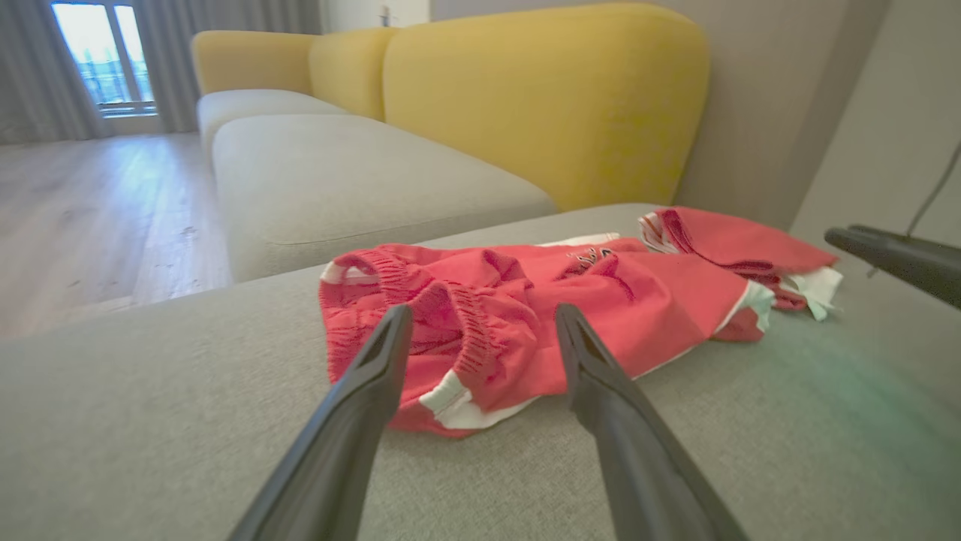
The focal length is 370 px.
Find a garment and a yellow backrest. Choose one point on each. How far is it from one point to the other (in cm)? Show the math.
Garment: at (745, 246), depth ≈ 37.1 cm
Yellow backrest: at (558, 91), depth ≈ 72.4 cm
Gap in the image plane ≈ 36.6 cm
Depth gap = 72.4 − 37.1 = 35.3 cm
Straight-line distance = √(gap in the image plane² + depth gap²) = √(36.6² + 35.3²) = 50.8 cm
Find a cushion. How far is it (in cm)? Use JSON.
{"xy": [335, 185], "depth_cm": 59.7}
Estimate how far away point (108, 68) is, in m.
2.423
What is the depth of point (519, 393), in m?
0.188
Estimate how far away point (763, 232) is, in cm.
41.1
